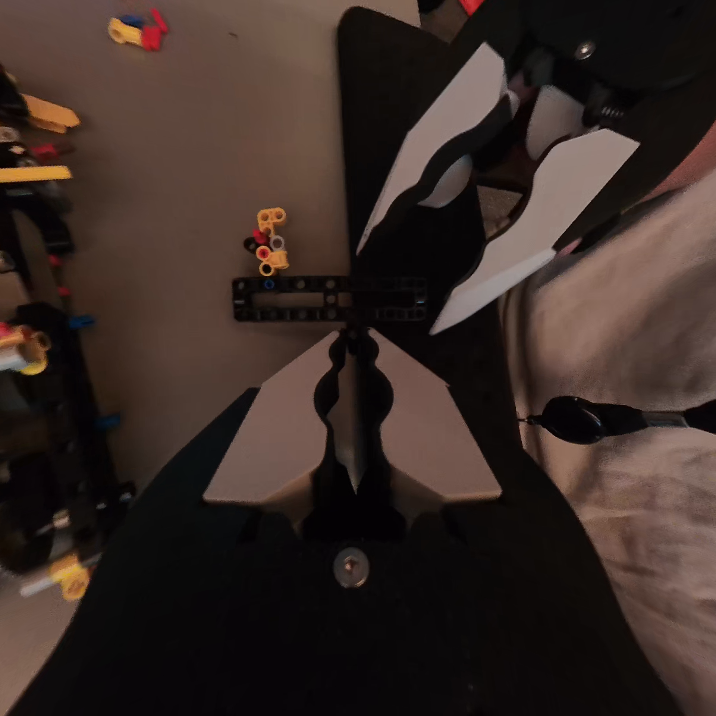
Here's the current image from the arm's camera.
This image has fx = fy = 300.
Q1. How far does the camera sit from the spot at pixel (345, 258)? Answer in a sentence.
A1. The spot at pixel (345, 258) has a depth from the camera of 19.8 centimetres.

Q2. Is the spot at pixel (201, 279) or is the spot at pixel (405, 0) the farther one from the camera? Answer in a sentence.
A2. Out of the spot at pixel (201, 279) and the spot at pixel (405, 0), the one further from the camera is the spot at pixel (405, 0).

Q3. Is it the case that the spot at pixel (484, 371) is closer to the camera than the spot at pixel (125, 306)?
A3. no

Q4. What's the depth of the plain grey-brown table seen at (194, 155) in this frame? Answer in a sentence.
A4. The photo places the plain grey-brown table seen at (194, 155) at a depth of 18.3 centimetres.

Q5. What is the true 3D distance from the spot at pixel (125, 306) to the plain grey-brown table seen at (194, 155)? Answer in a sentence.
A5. A straight line from the spot at pixel (125, 306) to the plain grey-brown table seen at (194, 155) would be 10.3 centimetres long.

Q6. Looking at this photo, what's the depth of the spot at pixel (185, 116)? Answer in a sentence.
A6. Seen from the camera, the spot at pixel (185, 116) lies at a depth of 18.7 centimetres.

